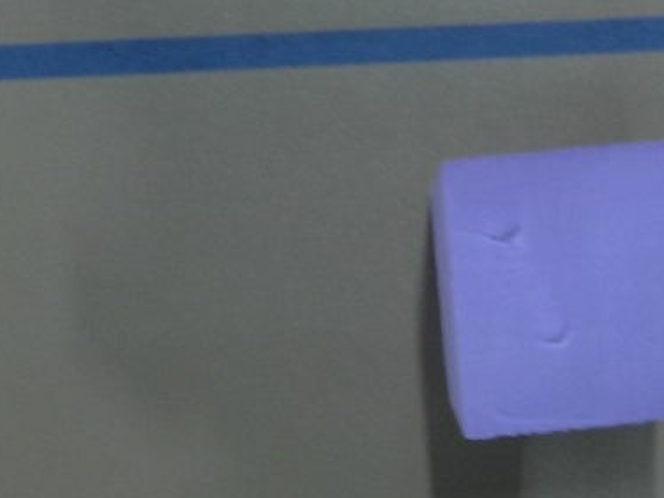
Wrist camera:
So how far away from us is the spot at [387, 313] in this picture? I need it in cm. ~22.4 centimetres
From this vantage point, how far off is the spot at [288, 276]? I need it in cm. ~22.6 centimetres
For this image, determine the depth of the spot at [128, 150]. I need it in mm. ~230 millimetres
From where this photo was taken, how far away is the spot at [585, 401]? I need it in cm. ~16.0 centimetres
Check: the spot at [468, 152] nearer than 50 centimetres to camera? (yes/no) Yes
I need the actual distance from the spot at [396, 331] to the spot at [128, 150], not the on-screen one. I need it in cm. ~8.9 centimetres
